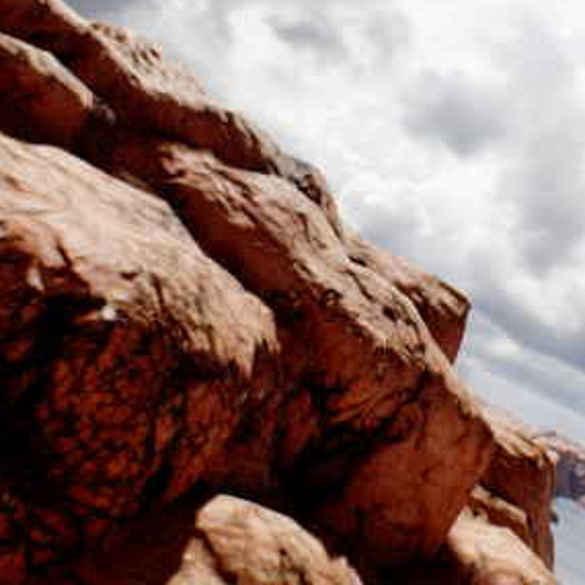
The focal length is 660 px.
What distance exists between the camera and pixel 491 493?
52.1 m

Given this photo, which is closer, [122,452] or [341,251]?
[122,452]

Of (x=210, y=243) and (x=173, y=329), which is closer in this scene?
(x=173, y=329)

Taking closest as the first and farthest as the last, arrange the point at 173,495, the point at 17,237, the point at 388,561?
the point at 17,237, the point at 173,495, the point at 388,561

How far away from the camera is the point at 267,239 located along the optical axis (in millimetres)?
31941

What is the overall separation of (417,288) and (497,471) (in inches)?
790

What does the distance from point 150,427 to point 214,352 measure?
2875 mm

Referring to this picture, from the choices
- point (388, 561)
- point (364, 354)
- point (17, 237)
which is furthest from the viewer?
point (388, 561)

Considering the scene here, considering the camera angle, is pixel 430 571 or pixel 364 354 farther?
pixel 430 571

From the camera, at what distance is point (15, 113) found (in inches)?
1051

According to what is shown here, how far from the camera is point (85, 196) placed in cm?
2508

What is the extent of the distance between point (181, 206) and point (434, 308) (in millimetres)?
19624

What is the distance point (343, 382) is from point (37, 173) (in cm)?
1501

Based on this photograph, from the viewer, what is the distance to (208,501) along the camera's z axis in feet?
78.1

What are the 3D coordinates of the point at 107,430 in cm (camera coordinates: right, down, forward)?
(-455, 335, 1932)

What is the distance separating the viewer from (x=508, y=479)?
53658 mm

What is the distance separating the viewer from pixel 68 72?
94.9 feet

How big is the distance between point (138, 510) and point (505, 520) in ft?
123

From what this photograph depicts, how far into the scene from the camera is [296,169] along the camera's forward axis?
3798 cm

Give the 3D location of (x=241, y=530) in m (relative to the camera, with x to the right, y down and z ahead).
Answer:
(-1.33, 7.24, 23.07)

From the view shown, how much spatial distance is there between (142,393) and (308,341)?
1207cm

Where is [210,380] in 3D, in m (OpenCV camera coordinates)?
(-2.30, 2.51, 21.81)

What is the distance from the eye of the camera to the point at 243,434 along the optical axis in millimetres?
27009
